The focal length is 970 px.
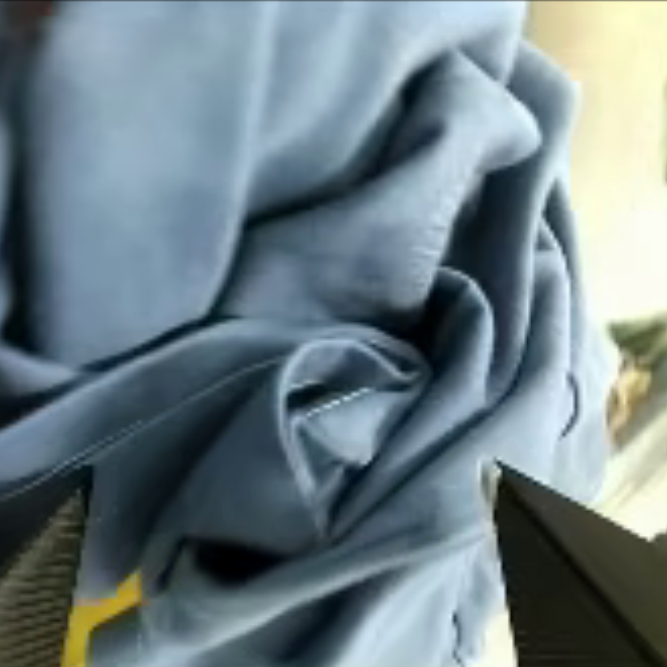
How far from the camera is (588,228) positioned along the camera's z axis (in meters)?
0.413

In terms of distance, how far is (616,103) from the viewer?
15.43 inches

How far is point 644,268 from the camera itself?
0.495 m

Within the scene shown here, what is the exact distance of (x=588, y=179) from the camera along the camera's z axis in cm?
39.5

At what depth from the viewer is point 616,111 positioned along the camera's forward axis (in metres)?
0.394

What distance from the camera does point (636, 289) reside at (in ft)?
1.635

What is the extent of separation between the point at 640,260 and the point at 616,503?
0.210 m

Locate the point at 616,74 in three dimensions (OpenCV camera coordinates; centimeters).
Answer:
(10.9, -10.0, 38.3)

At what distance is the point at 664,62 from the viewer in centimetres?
41.9

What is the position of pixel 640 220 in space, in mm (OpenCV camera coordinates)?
(143, -53, 464)

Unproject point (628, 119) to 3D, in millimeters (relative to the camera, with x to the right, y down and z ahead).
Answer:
(121, -88, 407)

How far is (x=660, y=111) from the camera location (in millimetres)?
434

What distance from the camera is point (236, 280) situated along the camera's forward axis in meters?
0.213
